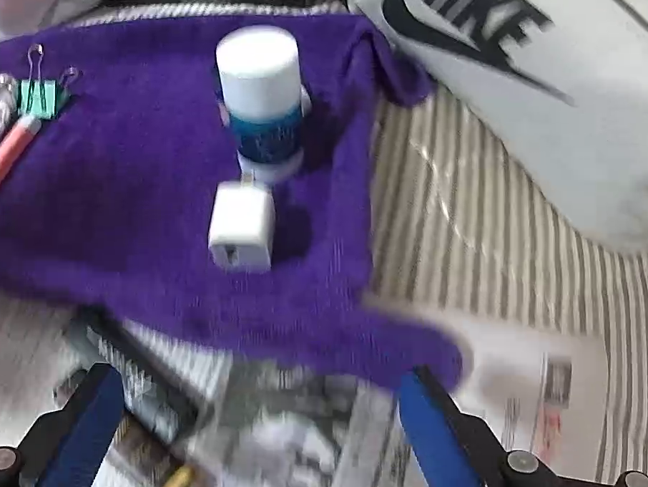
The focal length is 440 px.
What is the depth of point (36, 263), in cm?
18.4
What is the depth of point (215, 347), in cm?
18.8
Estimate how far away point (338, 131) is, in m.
0.221
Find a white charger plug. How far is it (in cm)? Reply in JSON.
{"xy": [243, 229], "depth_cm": 18.7}
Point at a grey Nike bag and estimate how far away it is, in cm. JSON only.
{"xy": [574, 10], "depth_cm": 13.7}
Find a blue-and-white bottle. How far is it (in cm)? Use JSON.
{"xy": [261, 93], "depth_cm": 17.7}
